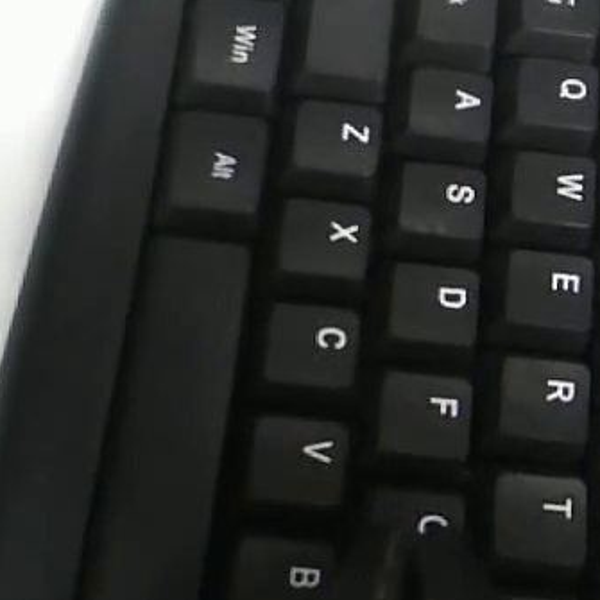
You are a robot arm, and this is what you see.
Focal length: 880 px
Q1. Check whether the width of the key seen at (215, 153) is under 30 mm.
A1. Yes

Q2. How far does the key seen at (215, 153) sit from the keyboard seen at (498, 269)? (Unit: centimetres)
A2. 5.1 cm

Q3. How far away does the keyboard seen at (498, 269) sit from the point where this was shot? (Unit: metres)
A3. 0.148 m

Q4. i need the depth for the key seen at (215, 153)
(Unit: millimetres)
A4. 149 mm

